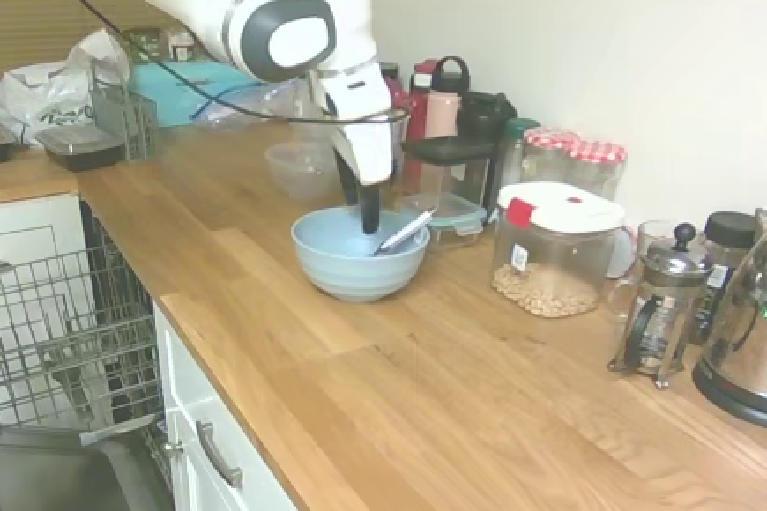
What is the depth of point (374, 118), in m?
0.78
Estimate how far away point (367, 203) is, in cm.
87.2
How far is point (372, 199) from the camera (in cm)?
87.0
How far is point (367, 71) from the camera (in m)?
0.79
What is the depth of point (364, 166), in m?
0.79
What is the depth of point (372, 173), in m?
0.80
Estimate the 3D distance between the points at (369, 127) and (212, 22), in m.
0.21
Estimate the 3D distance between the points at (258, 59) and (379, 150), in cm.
17.2
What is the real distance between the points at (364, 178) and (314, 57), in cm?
14.7
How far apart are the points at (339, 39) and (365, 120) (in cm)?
9.2
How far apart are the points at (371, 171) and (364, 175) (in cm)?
0.9
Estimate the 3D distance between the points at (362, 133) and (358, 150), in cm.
2.0
